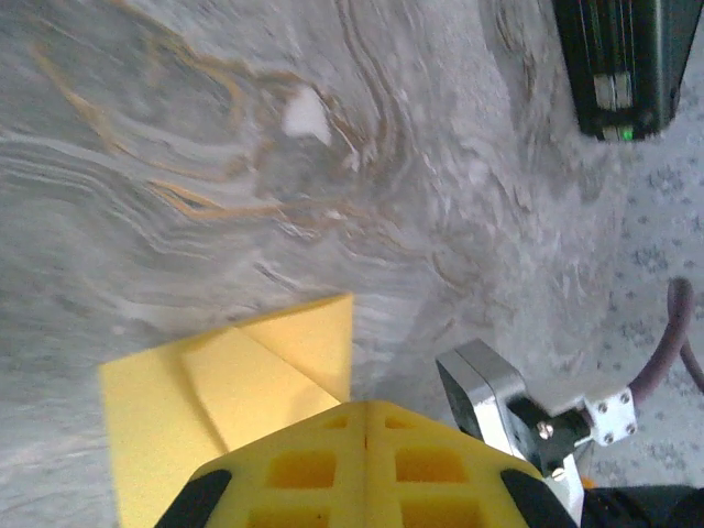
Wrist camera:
Would you say the spot at pixel 50,464 or the spot at pixel 363,418 is farther from the camera? spot at pixel 50,464
Would you say the spot at pixel 491,421 or the spot at pixel 663,118 is farther from the camera? spot at pixel 663,118
Would you say the spot at pixel 571,491 or the spot at pixel 138,17 is farther from the camera? spot at pixel 571,491
Compute the depth of the spot at pixel 63,499 in camera coordinates. [inches] Number only. 4.3
